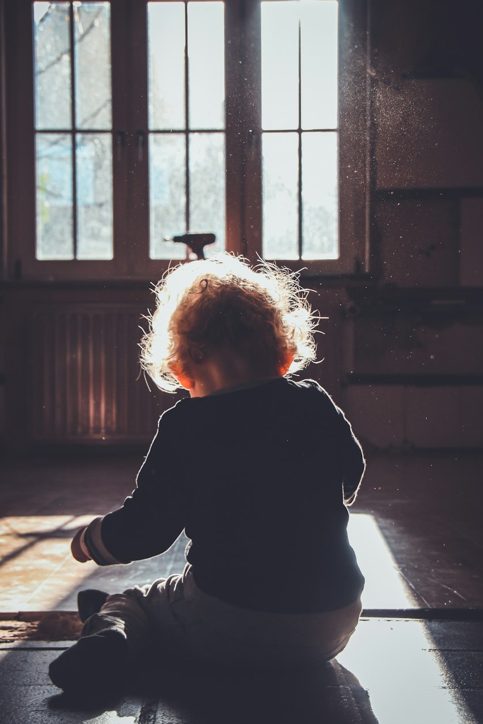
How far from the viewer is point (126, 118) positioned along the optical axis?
3193 millimetres

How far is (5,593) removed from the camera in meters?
1.38

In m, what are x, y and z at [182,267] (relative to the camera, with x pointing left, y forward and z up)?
(0.09, 1.06, 0.14)

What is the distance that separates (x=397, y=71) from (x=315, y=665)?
9.31 feet

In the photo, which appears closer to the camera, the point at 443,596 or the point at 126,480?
the point at 443,596

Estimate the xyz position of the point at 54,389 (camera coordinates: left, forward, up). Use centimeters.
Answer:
(82, 314, -12)

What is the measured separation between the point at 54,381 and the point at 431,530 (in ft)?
6.05

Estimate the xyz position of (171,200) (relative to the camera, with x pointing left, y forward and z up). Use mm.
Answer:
(317, 3234, 725)

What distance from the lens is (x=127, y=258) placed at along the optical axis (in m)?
3.23

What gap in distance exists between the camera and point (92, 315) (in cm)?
311

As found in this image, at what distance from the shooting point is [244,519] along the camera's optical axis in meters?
0.87

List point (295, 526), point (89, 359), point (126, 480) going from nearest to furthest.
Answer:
1. point (295, 526)
2. point (126, 480)
3. point (89, 359)

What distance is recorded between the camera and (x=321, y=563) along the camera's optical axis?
0.89 meters

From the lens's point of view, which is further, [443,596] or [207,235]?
[207,235]

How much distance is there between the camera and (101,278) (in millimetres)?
3216

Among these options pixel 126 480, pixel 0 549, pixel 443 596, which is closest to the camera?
pixel 443 596

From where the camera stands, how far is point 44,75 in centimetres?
321

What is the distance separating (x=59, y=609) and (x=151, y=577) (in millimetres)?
226

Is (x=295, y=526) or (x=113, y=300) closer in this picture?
(x=295, y=526)

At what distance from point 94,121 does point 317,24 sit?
1.08 meters

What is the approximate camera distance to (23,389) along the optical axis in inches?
126

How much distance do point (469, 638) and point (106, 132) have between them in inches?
105

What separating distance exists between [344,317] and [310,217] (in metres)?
0.48
